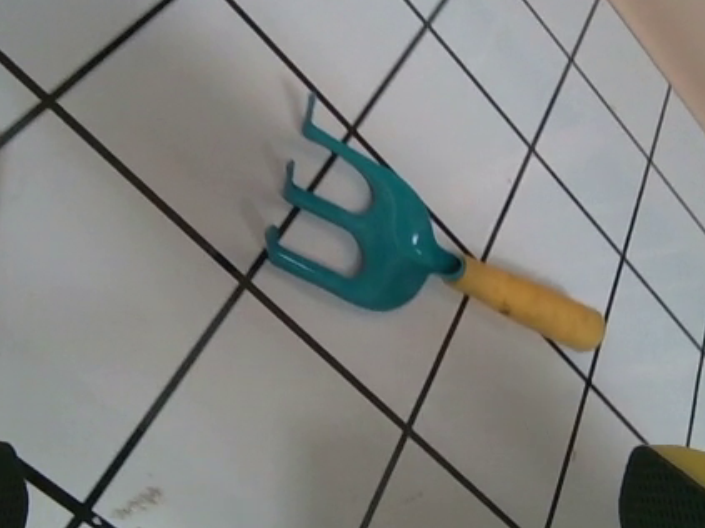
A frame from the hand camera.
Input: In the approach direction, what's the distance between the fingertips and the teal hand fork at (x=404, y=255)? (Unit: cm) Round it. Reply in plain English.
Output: 20 centimeters more.
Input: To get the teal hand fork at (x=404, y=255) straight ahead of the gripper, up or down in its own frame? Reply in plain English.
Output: For pointing at the teal hand fork at (x=404, y=255), the required vertical shift in gripper coordinates is down.
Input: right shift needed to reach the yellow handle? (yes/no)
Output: Yes.
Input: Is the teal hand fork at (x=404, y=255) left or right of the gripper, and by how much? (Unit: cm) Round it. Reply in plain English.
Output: Roughly 4 centimeters right for the teal hand fork at (x=404, y=255).
